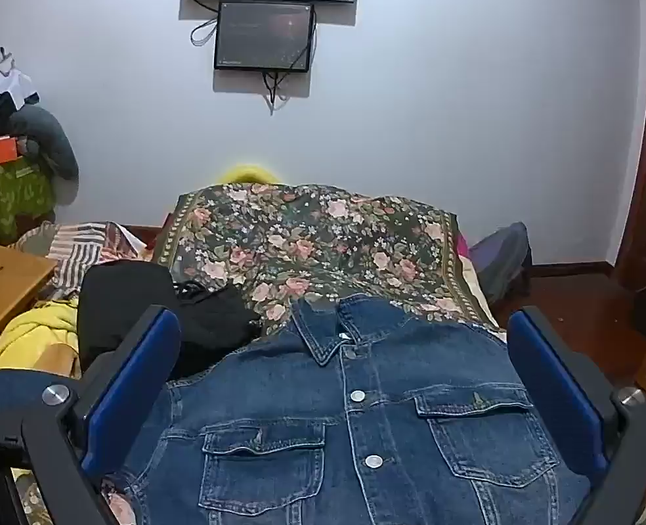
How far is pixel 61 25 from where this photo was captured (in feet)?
4.426

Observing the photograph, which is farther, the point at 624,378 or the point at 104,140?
the point at 104,140

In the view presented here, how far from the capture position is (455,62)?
5.118 feet

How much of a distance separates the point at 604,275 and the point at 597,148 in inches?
31.53

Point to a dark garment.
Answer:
(184, 319)

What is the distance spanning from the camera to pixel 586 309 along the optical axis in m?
1.718

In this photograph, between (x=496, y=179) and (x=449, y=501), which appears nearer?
(x=449, y=501)

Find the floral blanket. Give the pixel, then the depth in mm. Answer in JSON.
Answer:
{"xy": [316, 240], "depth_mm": 964}

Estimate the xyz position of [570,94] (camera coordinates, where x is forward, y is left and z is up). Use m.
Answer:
(1.642, -1.265, 0.810)

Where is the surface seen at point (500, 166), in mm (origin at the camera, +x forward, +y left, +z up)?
(1780, -862, 445)

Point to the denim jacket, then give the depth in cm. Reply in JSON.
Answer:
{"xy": [355, 457], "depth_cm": 36.5}

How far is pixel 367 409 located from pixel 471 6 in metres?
1.758

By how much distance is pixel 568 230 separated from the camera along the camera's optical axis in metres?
1.970

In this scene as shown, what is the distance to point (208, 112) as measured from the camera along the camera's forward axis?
159.7 cm

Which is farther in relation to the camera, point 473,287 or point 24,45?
point 24,45

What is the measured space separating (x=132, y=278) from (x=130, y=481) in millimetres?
393

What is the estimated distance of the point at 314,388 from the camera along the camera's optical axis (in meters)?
0.493

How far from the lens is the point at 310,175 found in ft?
5.741

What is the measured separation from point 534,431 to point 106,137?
1.886 meters

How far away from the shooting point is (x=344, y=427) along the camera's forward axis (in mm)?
413
